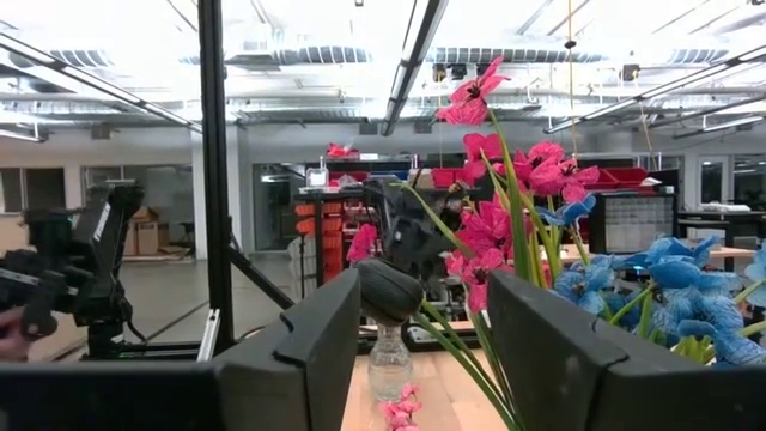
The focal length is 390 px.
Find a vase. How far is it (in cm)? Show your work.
Position in the image: (389, 369)
Edges: (368, 361), (411, 364)
Apparent span = sqrt((411 - 368)**2 + (364 - 361)**2) = 43 px
Real span ~ 6.8 cm
Depth = focal length * real span / apparent span = 390 * 6.8 / 43 = 61.7 cm
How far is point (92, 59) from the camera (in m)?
3.633
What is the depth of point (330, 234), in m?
2.590
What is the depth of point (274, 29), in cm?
357.8
